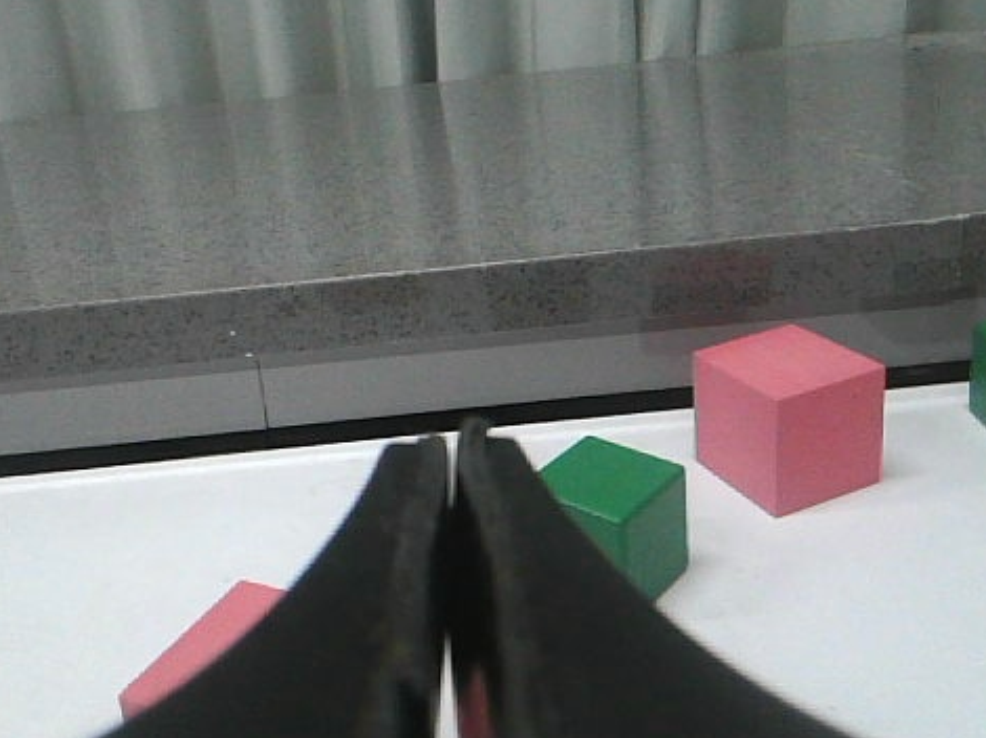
Checking alignment with the pink block located at x=789, y=403: does the arm go left or right?
Right.

